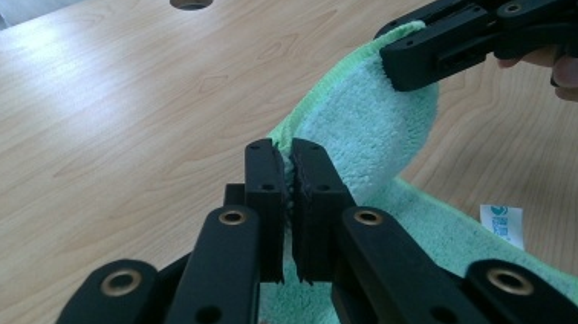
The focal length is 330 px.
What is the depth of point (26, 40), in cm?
32.1
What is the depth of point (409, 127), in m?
0.153
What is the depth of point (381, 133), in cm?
14.3
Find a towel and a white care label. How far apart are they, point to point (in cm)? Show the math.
Towel: pixel (364, 135), depth ~ 13.4 cm
White care label: pixel (503, 222), depth ~ 20.7 cm
Gap in the image plane ~ 12.0 cm
Depth gap = 20.7 - 13.4 = 7.3 cm
Total distance = sqrt(gap in the image plane**2 + depth gap**2) = sqrt(12.0**2 + 7.3**2) = 14.0 cm
